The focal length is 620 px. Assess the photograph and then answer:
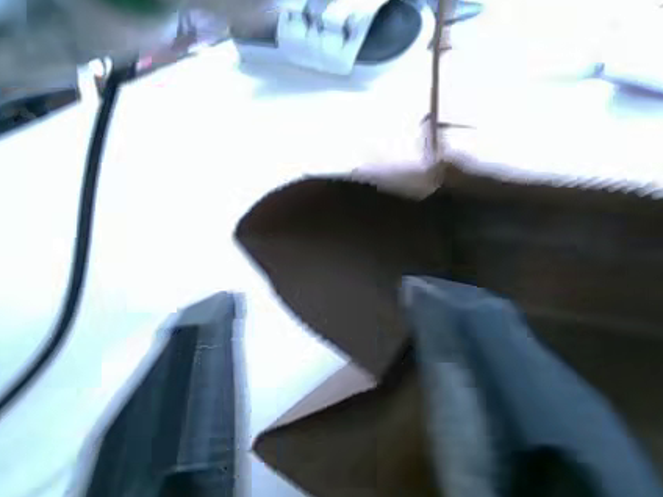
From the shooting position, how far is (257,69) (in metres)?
0.629

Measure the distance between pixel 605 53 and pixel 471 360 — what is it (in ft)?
1.456

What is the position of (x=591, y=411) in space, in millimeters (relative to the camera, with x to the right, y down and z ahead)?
(28, 18, 69)

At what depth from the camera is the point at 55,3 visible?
131 millimetres

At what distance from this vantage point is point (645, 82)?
1.436 feet

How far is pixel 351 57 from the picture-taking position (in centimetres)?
55.0

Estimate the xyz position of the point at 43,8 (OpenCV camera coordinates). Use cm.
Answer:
(-6.4, -5.4, 13.2)

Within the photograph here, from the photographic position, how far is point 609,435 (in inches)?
2.64

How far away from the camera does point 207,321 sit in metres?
0.084

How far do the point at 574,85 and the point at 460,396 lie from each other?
45.2cm

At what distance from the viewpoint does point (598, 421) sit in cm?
6.8

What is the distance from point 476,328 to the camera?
8.0 centimetres

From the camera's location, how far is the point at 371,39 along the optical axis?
554 mm

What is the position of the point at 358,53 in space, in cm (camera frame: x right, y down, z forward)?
(2.3, -17.1, 55.2)
